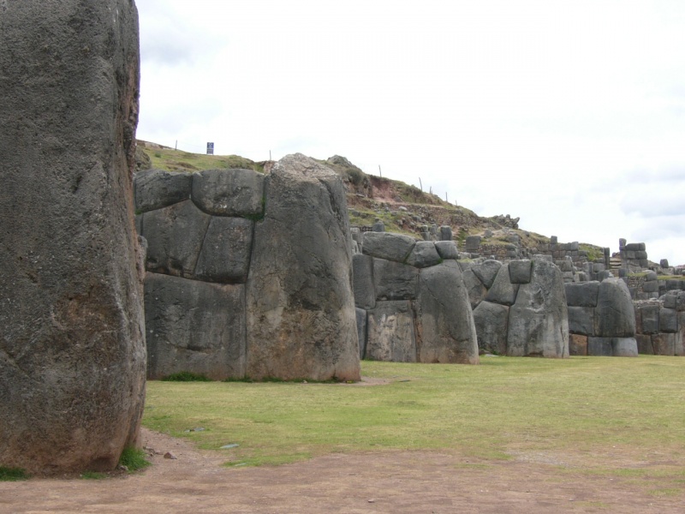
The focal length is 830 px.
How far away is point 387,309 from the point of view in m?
20.4

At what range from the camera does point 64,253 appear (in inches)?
243

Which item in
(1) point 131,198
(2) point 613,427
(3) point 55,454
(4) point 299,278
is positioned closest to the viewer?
(3) point 55,454

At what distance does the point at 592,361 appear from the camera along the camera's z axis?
2269 cm

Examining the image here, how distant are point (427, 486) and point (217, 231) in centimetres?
875

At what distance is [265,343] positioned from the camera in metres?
13.6

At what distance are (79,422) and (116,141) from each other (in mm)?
2301

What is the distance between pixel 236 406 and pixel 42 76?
518cm

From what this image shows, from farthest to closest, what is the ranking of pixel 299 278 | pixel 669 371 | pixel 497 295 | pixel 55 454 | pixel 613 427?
pixel 497 295 > pixel 669 371 > pixel 299 278 > pixel 613 427 > pixel 55 454

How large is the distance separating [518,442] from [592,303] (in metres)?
20.9

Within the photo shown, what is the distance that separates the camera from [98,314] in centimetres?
620

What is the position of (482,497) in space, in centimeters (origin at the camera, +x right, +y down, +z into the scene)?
(95, 163, 563)

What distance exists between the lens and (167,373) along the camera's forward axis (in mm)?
13797

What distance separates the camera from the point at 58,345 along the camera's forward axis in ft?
20.0

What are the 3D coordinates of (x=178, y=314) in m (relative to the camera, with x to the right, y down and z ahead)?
(-2.74, 0.96, 13.88)

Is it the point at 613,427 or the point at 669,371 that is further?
the point at 669,371

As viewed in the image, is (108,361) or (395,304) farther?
(395,304)

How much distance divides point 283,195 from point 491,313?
1224 centimetres

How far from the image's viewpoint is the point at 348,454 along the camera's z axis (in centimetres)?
736

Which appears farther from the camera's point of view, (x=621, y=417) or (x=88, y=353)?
(x=621, y=417)

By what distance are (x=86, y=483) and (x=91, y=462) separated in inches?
10.9

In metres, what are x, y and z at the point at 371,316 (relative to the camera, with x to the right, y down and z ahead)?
(0.70, 1.46, 20.41)

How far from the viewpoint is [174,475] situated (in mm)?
6547
